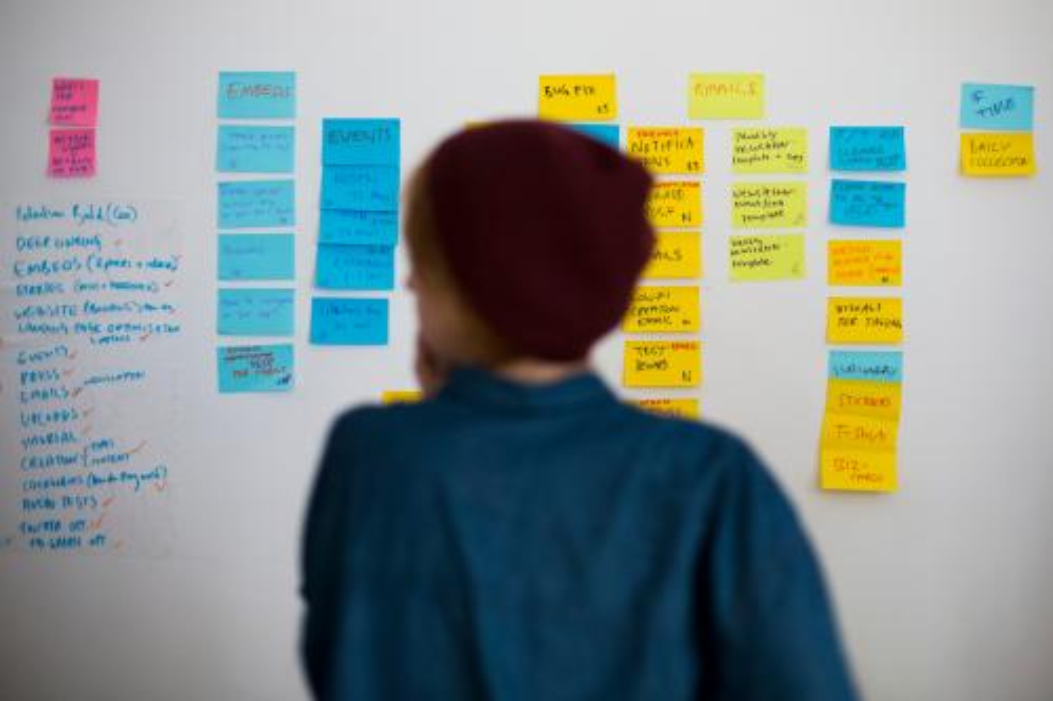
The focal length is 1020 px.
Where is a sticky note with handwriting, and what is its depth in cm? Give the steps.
Position in the image: (255, 369)
Endpoints: (217, 369), (291, 367)
Apparent size = sqrt((291 - 217)^2 + (369 - 367)^2) = 74 px
Real size ≈ 12.4 cm
Depth = focal length * real size / apparent size = 1020 * 12.4 / 74 = 170.9 cm
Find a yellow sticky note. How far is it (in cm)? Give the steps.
Position in the image: (662, 365)
Endpoints: (622, 365), (700, 363)
Apparent size = sqrt((700 - 622)^2 + (365 - 363)^2) = 78 px
Real size ≈ 13.1 cm
Depth = focal length * real size / apparent size = 1020 * 13.1 / 78 = 171.3 cm
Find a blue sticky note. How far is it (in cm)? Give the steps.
Position in the image: (348, 321)
Endpoints: (312, 321), (386, 323)
Apparent size = sqrt((386 - 312)^2 + (323 - 321)^2) = 74 px
Real size ≈ 12.4 cm
Depth = focal length * real size / apparent size = 1020 * 12.4 / 74 = 170.9 cm
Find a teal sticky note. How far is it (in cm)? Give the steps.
Position in the image: (356, 228)
Endpoints: (319, 226), (396, 228)
Apparent size = sqrt((396 - 319)^2 + (228 - 226)^2) = 77 px
Real size ≈ 13.0 cm
Depth = focal length * real size / apparent size = 1020 * 13.0 / 77 = 172.2 cm
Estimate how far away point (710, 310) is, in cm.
170.7
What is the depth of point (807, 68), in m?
1.69
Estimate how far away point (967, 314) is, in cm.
170.2
